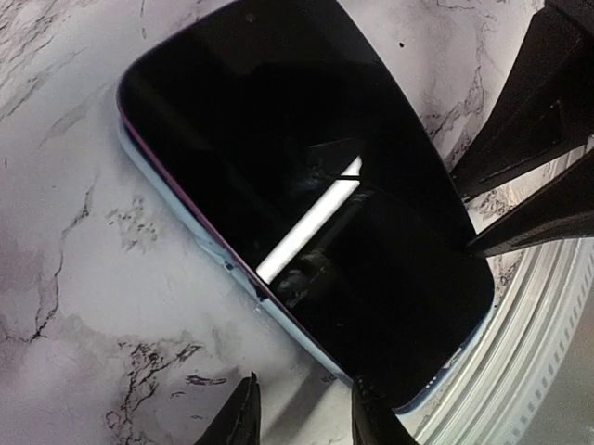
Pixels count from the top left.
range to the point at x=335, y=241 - 0.088 metres.
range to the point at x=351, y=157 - 0.089 metres.
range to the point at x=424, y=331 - 0.101 metres.
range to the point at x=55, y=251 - 0.075 metres.
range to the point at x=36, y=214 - 0.073 metres.
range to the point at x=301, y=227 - 0.084 metres.
